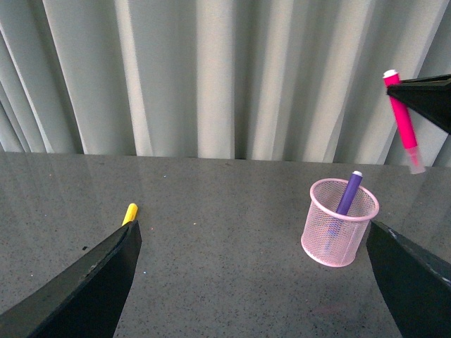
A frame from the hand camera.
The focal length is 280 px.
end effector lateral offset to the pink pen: Right: 5.4 inches
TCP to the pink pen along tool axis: 7.1 inches
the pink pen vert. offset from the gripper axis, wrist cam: Up: 0.8 inches
